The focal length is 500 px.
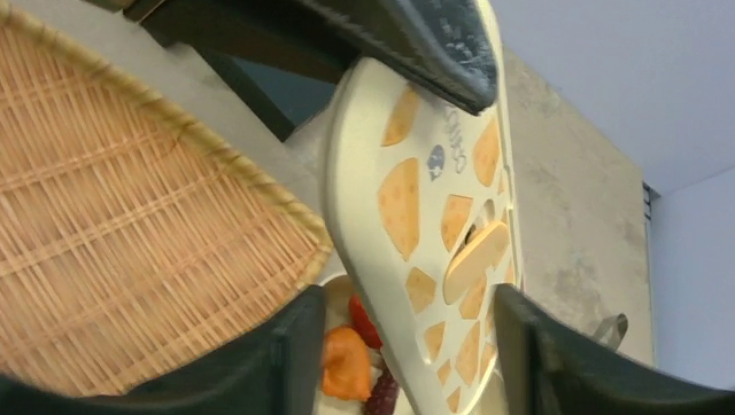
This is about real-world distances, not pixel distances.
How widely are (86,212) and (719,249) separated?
0.73 m

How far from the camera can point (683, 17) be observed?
0.55 metres

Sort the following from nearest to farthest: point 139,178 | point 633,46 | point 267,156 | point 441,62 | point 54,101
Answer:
1. point 441,62
2. point 54,101
3. point 139,178
4. point 267,156
5. point 633,46

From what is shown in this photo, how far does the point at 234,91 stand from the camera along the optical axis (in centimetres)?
39.2

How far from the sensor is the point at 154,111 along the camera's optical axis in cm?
31.2

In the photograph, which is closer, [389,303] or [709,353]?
[389,303]

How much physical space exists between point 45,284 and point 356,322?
0.579 feet

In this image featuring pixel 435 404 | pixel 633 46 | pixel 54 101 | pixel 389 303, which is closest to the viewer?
pixel 389 303

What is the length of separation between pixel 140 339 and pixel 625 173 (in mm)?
680

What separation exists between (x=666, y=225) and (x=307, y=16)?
2.589ft

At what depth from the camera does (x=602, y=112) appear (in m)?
0.69

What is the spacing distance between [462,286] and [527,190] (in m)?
0.40

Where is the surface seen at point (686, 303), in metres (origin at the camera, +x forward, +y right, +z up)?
(0.636, 0.436, -0.131)

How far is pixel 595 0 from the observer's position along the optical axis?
0.57 metres

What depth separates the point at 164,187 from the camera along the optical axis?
1.050 ft

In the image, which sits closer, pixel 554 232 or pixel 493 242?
pixel 493 242

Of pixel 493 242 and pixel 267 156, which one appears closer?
pixel 493 242

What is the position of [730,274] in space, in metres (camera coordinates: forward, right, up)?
(0.604, 0.477, -0.088)

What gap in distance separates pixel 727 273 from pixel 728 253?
0.03 metres

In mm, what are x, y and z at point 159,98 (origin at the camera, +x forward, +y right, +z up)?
(309, -122, 65)

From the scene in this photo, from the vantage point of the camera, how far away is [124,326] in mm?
281

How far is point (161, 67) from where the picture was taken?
368mm

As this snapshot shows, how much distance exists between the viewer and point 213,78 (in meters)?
0.39
